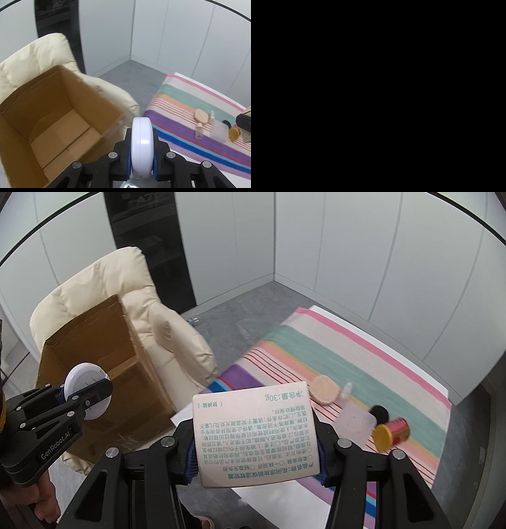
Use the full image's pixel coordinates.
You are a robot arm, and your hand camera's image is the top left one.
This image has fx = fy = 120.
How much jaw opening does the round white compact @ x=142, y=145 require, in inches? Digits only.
0.6
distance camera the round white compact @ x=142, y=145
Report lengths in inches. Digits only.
3.2
